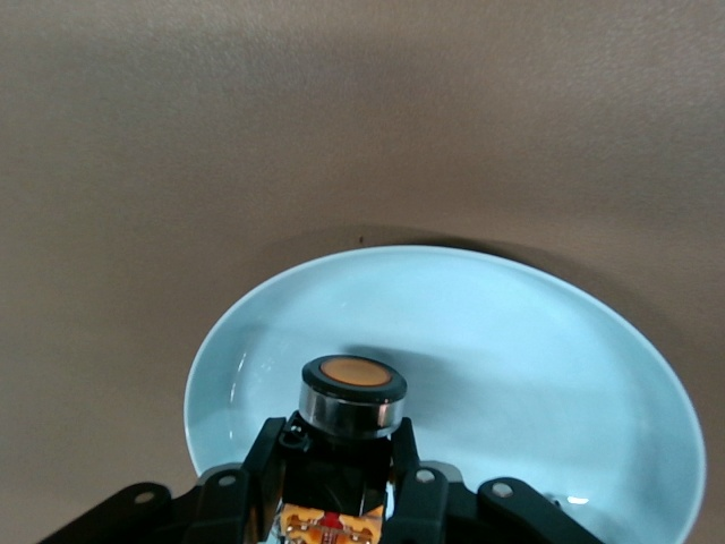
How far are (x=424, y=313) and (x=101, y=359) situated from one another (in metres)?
0.15

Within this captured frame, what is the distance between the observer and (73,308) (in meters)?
0.18

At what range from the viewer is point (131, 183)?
0.15 m

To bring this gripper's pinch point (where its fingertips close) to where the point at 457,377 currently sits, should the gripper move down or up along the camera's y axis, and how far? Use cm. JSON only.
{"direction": "up", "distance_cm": 2.6}

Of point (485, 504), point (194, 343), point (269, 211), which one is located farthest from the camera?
point (194, 343)

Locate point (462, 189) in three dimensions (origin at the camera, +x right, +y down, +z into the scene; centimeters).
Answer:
(2.9, -2.6, 13.3)

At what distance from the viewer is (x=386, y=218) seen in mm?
142

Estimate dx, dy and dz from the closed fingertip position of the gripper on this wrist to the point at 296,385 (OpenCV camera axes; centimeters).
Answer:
(-1.7, -1.9, 1.0)

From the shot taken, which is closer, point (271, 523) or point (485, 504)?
point (485, 504)

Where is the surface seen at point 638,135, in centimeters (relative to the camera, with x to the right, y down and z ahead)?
(7.4, -3.9, 11.9)

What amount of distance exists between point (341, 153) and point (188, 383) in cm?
10.1

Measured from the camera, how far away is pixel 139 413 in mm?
203

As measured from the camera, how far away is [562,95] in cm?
11.8

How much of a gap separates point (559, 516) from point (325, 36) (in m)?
0.14

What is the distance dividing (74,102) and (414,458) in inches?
6.28

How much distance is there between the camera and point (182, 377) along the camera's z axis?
188 mm

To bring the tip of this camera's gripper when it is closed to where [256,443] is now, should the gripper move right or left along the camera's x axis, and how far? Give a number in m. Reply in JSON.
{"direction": "left", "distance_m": 0.025}

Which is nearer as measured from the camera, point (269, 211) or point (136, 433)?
point (269, 211)

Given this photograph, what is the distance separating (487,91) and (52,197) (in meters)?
0.16

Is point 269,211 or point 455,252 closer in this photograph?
point 455,252

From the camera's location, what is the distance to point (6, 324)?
0.641 ft

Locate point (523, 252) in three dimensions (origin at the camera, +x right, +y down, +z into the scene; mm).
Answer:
(50, -8, 138)

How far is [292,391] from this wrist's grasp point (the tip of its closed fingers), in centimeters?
2.8

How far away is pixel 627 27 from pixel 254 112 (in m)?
0.10

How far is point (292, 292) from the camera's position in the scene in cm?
14.9

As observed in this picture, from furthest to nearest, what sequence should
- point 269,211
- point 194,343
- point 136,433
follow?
point 136,433 → point 194,343 → point 269,211

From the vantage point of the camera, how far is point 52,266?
0.18 metres
